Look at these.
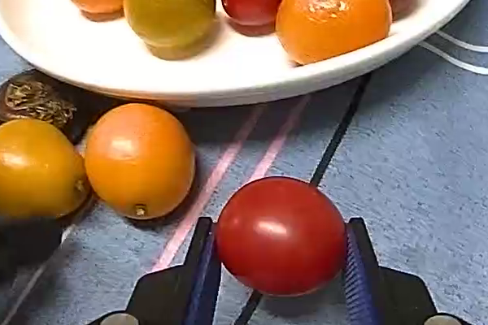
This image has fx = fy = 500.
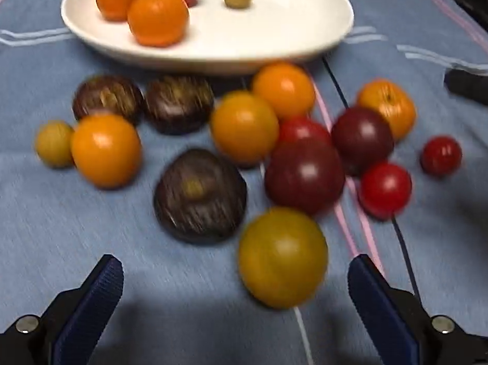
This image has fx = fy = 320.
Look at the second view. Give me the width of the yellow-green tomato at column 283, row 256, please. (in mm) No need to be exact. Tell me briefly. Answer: I'd estimate 36 mm.
